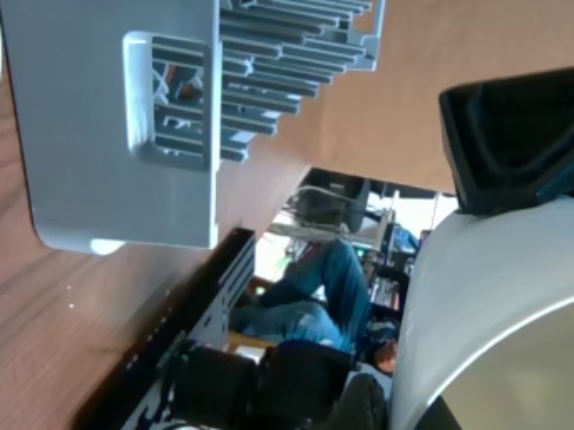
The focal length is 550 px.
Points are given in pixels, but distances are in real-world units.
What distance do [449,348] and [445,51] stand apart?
0.839 meters

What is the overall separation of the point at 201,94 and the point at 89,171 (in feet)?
0.247

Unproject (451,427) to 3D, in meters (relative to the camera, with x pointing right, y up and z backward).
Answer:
(0.021, -0.028, -0.068)

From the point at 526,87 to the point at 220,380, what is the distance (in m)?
0.362

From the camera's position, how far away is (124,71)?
0.885 feet

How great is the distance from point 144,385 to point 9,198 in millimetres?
204

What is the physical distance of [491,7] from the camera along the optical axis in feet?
2.558

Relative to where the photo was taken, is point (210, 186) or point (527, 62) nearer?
point (210, 186)

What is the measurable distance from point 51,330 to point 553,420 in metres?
0.309

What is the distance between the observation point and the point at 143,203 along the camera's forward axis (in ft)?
0.984

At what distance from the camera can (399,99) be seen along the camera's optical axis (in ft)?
2.911

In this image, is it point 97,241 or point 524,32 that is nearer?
point 97,241

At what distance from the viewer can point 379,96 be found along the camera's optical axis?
894 mm

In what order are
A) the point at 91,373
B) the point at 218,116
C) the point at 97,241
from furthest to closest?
1. the point at 91,373
2. the point at 97,241
3. the point at 218,116

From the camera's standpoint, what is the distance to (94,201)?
12.09 inches

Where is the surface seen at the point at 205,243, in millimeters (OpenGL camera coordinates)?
(-42, -15, -301)

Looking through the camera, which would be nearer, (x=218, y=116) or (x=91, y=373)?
(x=218, y=116)

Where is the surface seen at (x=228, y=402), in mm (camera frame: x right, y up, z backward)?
(-44, -148, -445)

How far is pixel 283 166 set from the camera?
0.783 m

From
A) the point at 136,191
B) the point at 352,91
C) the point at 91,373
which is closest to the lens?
the point at 136,191

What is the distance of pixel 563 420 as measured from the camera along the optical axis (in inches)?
5.13

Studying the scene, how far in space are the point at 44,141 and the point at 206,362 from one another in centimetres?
23.6

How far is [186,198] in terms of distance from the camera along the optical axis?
0.292 metres
